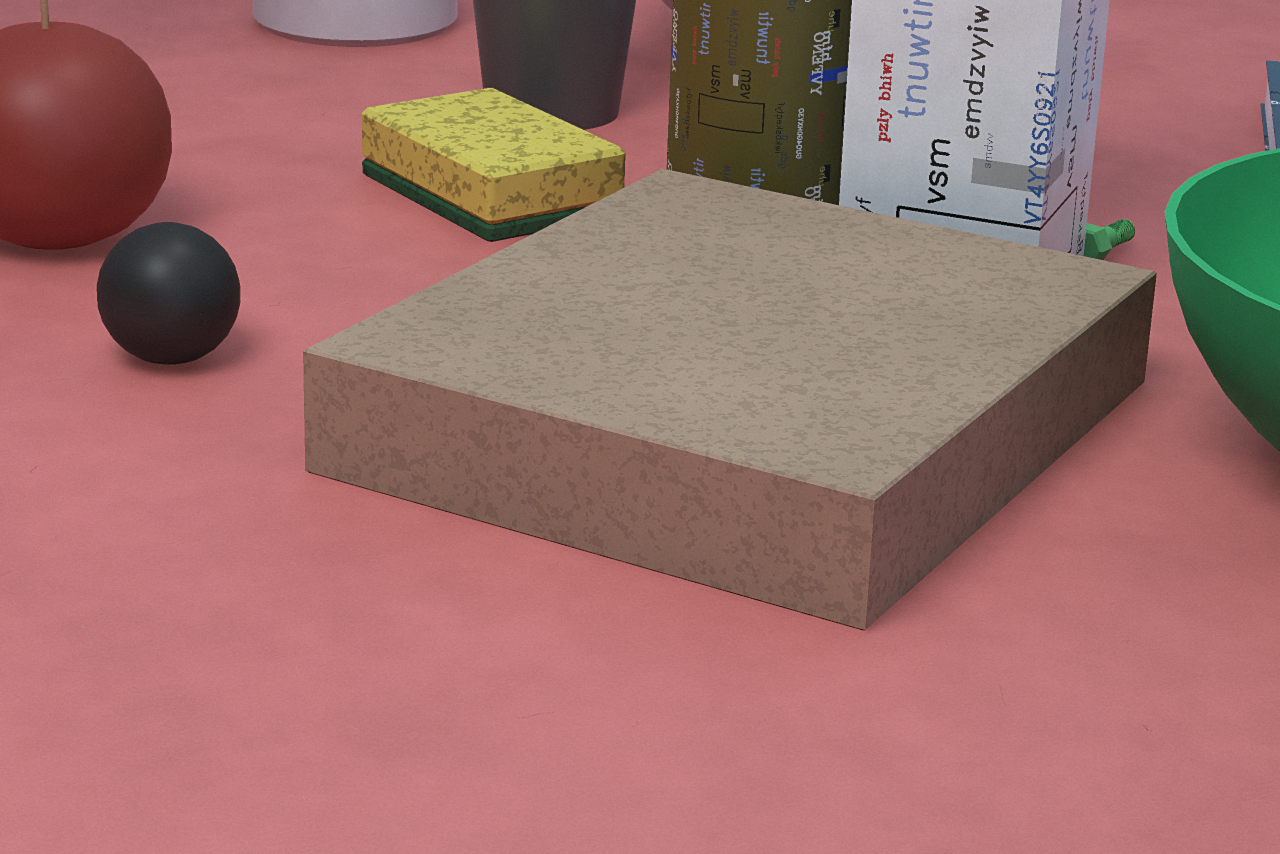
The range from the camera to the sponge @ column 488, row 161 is 0.937 meters.
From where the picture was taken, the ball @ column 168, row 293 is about 0.800 meters away.
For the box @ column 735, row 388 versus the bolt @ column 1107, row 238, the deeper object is the bolt.
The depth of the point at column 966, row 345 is 0.759 meters.
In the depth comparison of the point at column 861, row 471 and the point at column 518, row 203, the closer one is the point at column 861, row 471.
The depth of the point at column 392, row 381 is 0.729 meters.
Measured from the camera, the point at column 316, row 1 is 1.149 meters away.
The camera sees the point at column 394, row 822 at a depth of 0.590 meters.
